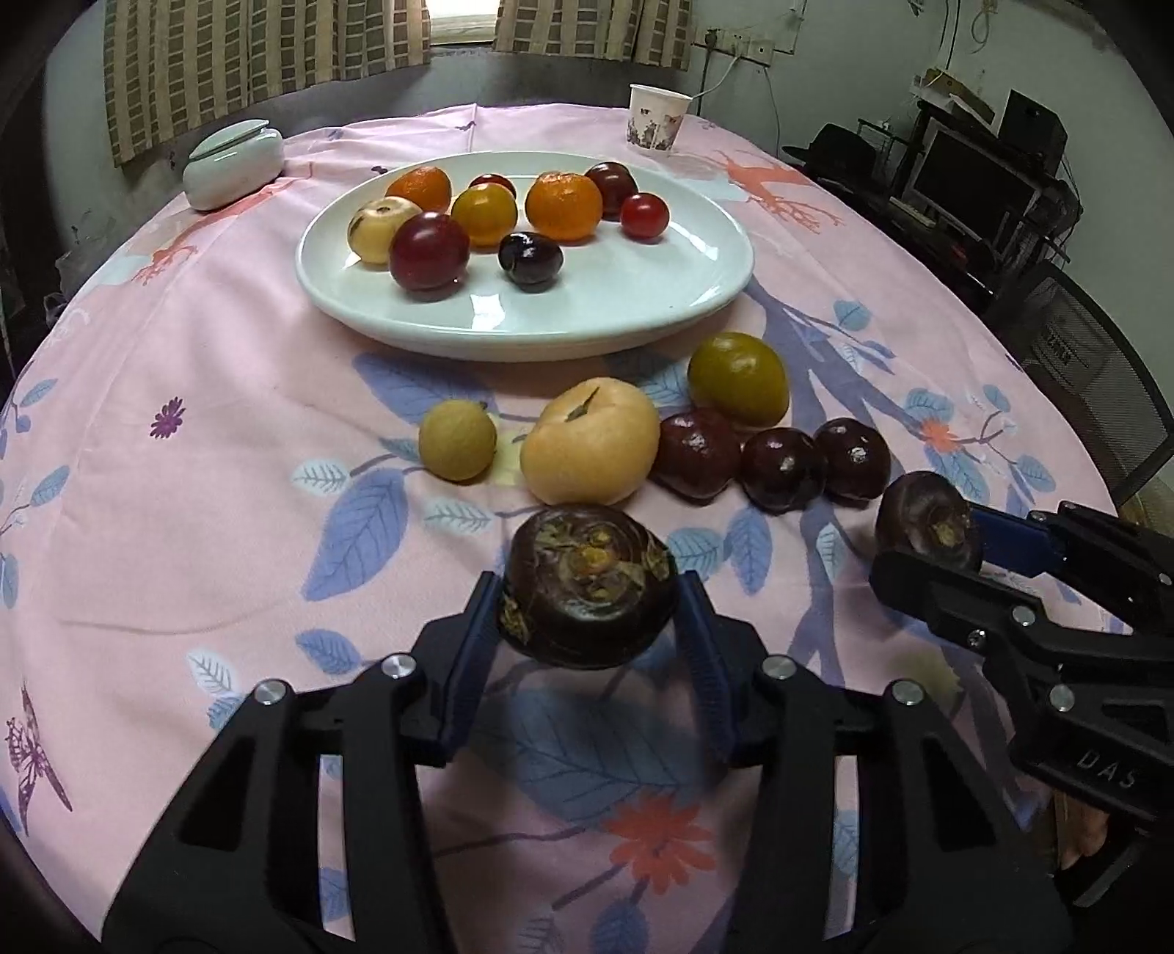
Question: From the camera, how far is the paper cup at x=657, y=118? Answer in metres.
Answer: About 0.38m.

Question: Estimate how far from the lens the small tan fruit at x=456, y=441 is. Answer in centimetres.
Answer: The small tan fruit at x=456, y=441 sits about 13cm away.

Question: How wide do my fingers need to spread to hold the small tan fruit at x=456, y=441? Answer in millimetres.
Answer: Around 26mm across.

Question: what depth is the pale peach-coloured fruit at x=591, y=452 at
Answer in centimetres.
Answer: 13cm from the camera.

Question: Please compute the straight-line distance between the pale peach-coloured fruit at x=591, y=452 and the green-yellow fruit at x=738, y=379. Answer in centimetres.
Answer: It comes to 7cm.

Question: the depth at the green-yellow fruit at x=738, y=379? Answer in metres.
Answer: The camera is 0.16m from the green-yellow fruit at x=738, y=379.

